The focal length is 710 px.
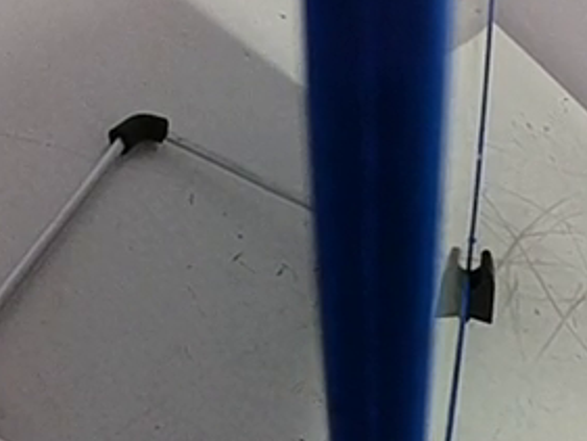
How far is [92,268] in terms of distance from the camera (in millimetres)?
234

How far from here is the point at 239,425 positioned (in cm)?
22.3

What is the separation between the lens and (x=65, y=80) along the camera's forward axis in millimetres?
289

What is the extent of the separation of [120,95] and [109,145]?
34mm

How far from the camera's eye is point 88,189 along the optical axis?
257 millimetres

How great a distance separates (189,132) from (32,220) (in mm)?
93

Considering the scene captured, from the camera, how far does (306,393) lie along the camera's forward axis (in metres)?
0.246

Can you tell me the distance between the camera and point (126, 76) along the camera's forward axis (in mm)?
310

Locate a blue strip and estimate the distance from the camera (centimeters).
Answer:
(377,216), 4.0 centimeters

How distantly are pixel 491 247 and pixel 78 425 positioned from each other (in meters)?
0.256

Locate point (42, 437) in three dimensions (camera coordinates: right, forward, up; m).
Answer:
(-0.072, 0.186, -0.059)

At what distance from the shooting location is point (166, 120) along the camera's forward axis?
0.978 feet

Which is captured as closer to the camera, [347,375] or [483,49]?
[347,375]

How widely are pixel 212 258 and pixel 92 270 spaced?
50 mm

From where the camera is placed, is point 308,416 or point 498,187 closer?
point 308,416

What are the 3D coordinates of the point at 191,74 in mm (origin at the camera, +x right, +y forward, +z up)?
(-50, 336, 70)

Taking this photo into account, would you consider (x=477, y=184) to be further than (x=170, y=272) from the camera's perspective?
Yes

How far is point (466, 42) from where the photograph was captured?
580 mm
